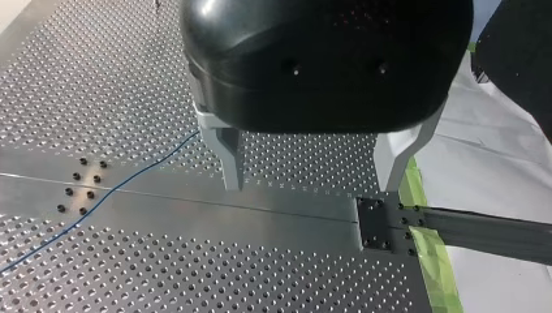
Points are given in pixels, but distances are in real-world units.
The spot at pixel column 458, row 269 to the spot at pixel column 294, row 181, how far? Tell me briefly. Answer: Best guess: 11.6 inches.
Is the spot at pixel column 16, row 192 further away from the camera than the spot at pixel column 425, row 191? Write 1 for yes and 0 for no. Answer: 0
Tell which is farther away: the spot at pixel column 441, row 167 or the spot at pixel column 458, row 269. Answer in a sentence. Answer: The spot at pixel column 441, row 167, it's more distant.
Estimate the distance from the camera to the spot at pixel column 294, row 181. Tell me briefly. Answer: Maybe 26.8 inches.
the spot at pixel column 529, row 273 further than 20 inches from cam
Write 1 for yes and 0 for no. Answer: 1
